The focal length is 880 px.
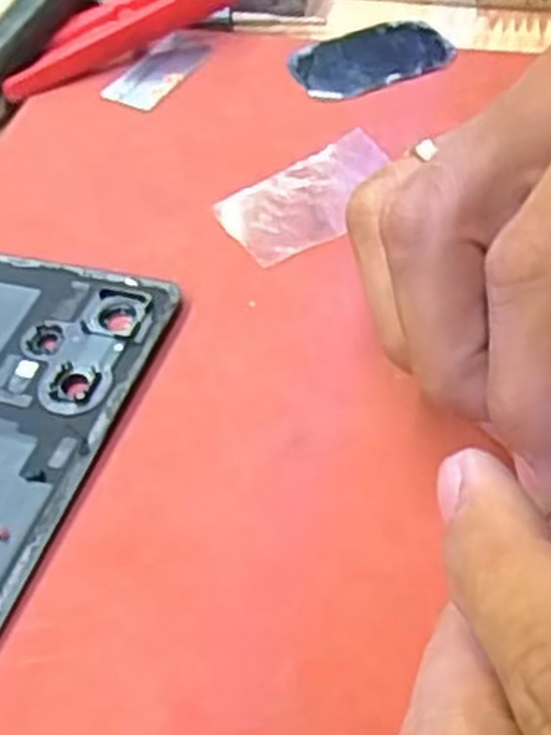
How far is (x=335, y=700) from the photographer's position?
0.507 ft

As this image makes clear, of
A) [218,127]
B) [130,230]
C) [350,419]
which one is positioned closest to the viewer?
[350,419]

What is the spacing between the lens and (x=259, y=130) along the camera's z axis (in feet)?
0.910

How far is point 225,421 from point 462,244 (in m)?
0.069

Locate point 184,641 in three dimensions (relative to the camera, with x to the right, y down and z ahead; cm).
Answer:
(-1.8, 5.3, 16.5)

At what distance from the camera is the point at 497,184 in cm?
16.4

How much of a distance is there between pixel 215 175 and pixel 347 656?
0.155 metres

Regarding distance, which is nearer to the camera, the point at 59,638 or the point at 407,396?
the point at 59,638

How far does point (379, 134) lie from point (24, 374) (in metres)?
0.126

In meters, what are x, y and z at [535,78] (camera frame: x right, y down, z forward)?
(0.048, -0.052, 0.173)

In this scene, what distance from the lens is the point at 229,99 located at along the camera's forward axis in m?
0.289

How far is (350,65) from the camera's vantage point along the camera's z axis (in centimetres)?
29.2

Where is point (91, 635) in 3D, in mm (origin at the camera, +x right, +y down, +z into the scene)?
(-36, 53, 168)

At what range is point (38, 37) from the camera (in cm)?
30.0

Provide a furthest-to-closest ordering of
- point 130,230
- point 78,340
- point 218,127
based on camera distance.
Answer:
point 218,127, point 130,230, point 78,340

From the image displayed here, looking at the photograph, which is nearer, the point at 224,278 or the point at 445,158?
the point at 445,158

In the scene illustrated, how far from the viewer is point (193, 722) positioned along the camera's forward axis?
0.154m

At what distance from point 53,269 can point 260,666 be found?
12.6 centimetres

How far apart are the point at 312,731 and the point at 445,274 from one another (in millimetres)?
86

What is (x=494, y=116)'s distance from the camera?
16.9 centimetres

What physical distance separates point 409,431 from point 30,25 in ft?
0.625

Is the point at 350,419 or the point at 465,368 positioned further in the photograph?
the point at 350,419

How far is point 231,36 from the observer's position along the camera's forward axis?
31.2 centimetres
